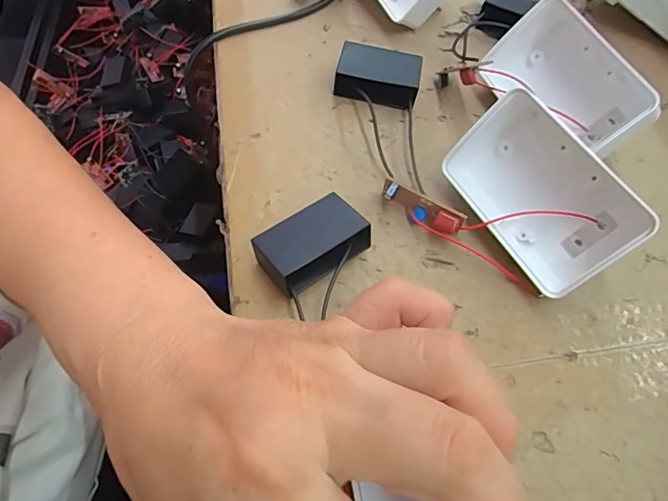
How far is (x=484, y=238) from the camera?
0.752 ft

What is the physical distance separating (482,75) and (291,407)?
22.9 centimetres

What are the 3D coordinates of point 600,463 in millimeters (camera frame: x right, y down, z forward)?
(112, 89, 191)

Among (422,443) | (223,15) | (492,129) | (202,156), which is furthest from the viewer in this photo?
(202,156)

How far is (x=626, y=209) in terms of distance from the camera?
0.684 ft

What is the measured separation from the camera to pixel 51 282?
16.2 cm

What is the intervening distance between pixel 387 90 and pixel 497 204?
90mm

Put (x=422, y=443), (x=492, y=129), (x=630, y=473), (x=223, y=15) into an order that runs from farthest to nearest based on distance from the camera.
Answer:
(x=223, y=15), (x=492, y=129), (x=630, y=473), (x=422, y=443)

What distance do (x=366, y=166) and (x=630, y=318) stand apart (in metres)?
0.15

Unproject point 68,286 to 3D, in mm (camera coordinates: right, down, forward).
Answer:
(-93, 13, 160)

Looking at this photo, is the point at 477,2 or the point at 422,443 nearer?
the point at 422,443

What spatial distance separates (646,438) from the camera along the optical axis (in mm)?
197

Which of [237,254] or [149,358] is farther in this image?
[237,254]

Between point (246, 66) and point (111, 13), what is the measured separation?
0.54m

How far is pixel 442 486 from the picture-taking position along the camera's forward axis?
0.10 meters

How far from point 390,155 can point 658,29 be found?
223 mm

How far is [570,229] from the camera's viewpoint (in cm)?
22.6

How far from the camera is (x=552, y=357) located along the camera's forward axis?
21.1cm

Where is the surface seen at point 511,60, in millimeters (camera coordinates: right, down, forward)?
(109, -117, 281)

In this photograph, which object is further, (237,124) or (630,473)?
(237,124)

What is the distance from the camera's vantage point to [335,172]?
251mm

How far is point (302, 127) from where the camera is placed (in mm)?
264

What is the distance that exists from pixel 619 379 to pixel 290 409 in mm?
171
